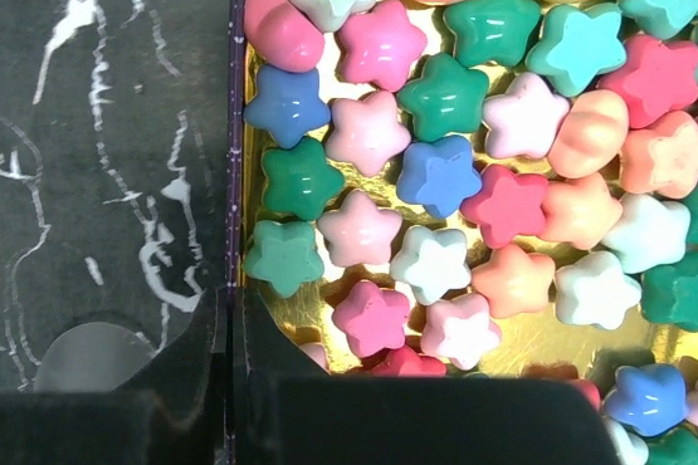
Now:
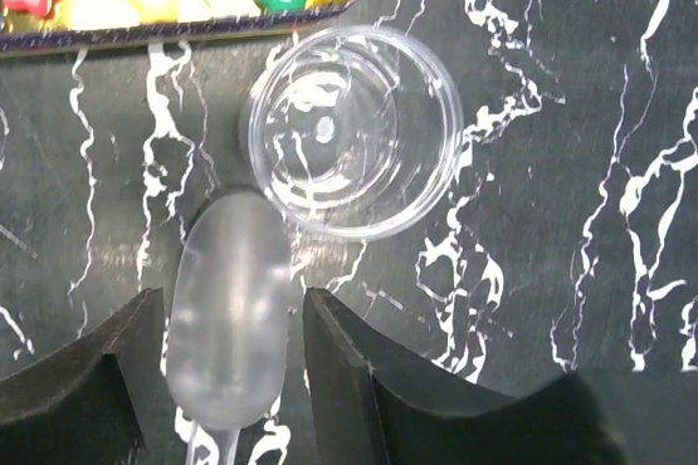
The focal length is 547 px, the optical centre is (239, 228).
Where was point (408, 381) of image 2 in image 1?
on the gripper
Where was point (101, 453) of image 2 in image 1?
on the gripper
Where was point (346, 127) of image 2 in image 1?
out of view
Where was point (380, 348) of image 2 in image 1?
on the gripper
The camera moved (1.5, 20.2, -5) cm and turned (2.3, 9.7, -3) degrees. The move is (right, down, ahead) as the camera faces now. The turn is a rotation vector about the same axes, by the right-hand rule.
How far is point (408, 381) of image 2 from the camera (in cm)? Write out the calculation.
In image 1: it moves with the camera, so can't triangulate
Estimated depth: about 8.1 cm
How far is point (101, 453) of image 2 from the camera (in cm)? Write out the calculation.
In image 1: it moves with the camera, so can't triangulate
Estimated depth: about 8.4 cm
